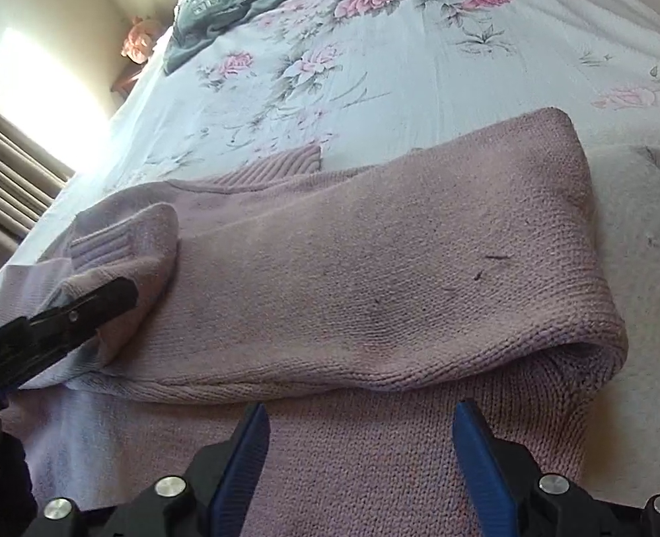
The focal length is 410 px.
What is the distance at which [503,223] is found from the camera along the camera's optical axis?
0.478 feet

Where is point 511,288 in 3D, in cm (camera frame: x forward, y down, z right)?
(12.8, 0.6, 6.1)

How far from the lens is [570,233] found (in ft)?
0.42

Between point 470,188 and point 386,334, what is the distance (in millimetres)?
75

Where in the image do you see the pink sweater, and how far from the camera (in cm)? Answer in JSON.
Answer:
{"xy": [361, 301], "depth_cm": 17.2}

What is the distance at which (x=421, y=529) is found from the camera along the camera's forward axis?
0.342 ft

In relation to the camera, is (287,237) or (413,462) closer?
(413,462)

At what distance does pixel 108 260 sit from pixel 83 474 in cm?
14.4

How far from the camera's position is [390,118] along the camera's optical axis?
17.85 inches

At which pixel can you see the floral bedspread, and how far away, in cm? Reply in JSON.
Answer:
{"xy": [657, 49], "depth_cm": 32.1}

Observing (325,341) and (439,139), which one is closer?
(325,341)

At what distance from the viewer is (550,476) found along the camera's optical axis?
70 mm

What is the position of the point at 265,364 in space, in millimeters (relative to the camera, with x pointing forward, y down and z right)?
(166, 40, -27)

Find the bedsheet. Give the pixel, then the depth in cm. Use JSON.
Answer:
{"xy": [493, 49], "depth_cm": 47.8}

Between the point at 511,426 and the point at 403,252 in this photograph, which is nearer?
the point at 511,426

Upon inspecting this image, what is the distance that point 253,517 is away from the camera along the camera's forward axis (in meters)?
0.13

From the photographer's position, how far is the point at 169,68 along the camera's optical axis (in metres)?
0.86

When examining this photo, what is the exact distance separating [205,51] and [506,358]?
992mm

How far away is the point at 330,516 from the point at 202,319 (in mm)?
130

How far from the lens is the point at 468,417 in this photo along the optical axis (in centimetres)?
10.1
